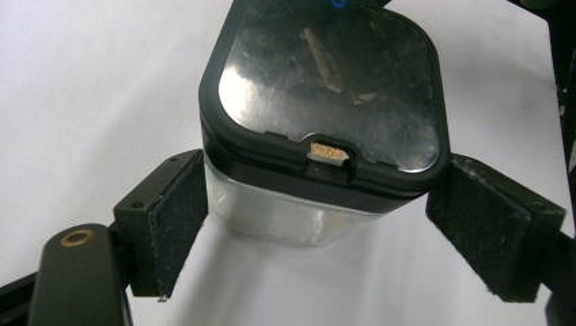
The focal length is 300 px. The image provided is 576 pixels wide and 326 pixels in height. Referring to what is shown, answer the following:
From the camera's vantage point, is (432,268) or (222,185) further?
(432,268)

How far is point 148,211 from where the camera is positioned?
2.58 inches

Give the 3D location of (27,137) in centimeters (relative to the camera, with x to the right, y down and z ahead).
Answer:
(-13.0, -1.3, 14.6)

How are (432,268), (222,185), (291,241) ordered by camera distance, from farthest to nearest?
(432,268)
(291,241)
(222,185)

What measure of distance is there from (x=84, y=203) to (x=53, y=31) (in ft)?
0.37

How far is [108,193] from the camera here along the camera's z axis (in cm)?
14.3

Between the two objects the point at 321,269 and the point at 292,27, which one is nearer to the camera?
the point at 292,27

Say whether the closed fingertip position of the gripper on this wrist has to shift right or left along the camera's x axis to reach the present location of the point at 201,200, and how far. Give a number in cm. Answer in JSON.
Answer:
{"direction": "left", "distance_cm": 3.8}

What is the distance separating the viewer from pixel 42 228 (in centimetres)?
13.1

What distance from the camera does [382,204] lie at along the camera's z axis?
0.302 ft

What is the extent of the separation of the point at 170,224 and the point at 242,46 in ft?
0.17

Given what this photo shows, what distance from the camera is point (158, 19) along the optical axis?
0.20 meters

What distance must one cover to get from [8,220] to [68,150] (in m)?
0.04

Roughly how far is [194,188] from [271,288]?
0.08 m

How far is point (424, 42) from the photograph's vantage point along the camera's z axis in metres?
0.10

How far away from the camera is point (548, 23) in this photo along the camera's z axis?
1.004 ft

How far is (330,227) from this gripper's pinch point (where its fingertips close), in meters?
0.03

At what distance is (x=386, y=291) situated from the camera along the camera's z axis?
15.5 cm

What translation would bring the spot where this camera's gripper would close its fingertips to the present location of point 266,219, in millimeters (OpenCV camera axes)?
(-19, 21, 9)

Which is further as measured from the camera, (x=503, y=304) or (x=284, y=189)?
(x=503, y=304)

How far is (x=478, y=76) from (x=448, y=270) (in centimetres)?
16.9

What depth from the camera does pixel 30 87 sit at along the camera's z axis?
0.16 meters

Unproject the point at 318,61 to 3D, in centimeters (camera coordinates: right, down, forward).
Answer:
(1.0, -3.3, 9.7)

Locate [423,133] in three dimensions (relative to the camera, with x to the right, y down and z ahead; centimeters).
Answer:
(4.2, -0.9, 9.1)

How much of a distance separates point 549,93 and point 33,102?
37.9 cm

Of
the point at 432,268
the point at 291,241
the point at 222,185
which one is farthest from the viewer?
the point at 432,268

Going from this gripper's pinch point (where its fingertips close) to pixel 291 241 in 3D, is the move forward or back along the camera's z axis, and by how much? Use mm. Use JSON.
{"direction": "forward", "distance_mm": 33}
